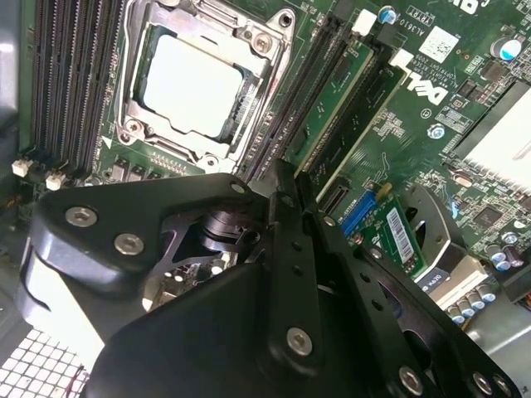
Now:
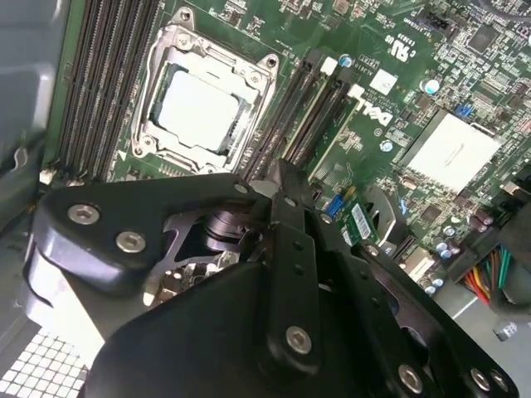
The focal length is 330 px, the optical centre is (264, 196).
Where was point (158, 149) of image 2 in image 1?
[147, 135]
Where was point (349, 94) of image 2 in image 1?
[391, 62]
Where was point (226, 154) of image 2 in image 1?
[229, 141]
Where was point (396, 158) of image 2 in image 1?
[447, 148]
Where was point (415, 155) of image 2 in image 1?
[476, 144]
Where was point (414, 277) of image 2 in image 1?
[459, 291]
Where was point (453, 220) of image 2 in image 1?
[516, 224]
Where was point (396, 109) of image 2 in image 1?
[453, 83]
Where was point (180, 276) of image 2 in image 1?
[181, 278]
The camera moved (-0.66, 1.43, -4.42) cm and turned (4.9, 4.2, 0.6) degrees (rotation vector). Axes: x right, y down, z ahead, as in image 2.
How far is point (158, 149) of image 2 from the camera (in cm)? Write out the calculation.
Same point in image 1: (147, 135)
Lens distortion: small
Corrected for the turn = (147, 135) rotated by (-4.9, -4.2, -0.6) degrees = (120, 164)
Parallax in x = 120 − 158 = -38 px
Pixels from centre = 120 − 264 = -144 px
Depth = (focal length × move right − pixels from centre × move ahead) / parallax = (330 × (-0.66) − (-144) × (-4.42)) / (-38) = (-217.8 − 636.48) / (-38) = -854.28 / (-38) = 22.5 cm
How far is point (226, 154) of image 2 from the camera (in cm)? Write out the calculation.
Same point in image 1: (229, 141)
Lens distortion: small
Corrected for the turn = (229, 141) rotated by (-4.9, -4.2, -0.6) degrees = (204, 170)
Parallax in x = 204 − 226 = -22 px
Pixels from centre = 204 − 264 = -60 px
Depth = (focal length × move right − pixels from centre × move ahead) / parallax = (330 × (-0.66) − (-60) × (-4.42)) / (-22) = (-217.8 − 265.2) / (-22) = -483 / (-22) = 22.0 cm
